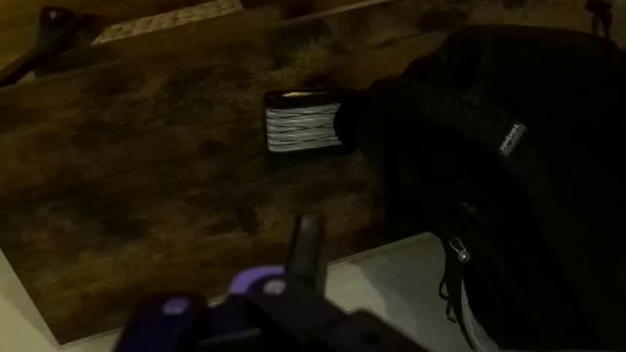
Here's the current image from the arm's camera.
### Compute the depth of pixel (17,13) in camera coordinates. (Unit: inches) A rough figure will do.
The camera is 53 in from pixel (17,13).

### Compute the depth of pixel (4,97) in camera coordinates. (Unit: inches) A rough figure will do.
The camera is 26 in from pixel (4,97).

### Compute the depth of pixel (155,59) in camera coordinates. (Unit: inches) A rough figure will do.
The camera is 27 in from pixel (155,59).

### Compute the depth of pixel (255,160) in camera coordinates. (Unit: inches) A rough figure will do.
The camera is 29 in from pixel (255,160).

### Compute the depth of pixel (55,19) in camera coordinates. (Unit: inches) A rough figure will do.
The camera is 52 in from pixel (55,19).

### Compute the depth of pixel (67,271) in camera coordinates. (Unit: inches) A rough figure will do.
The camera is 30 in from pixel (67,271).

